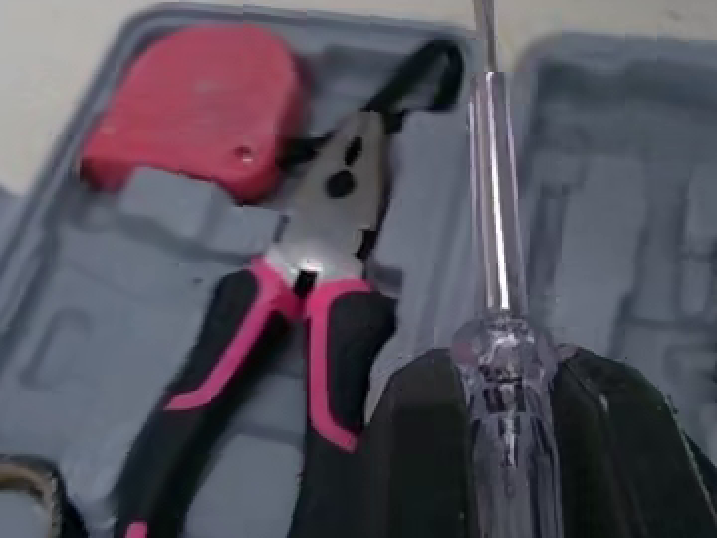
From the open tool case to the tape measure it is 0.13 m.
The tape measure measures 0.06 m across.
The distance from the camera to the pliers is 0.18 m.
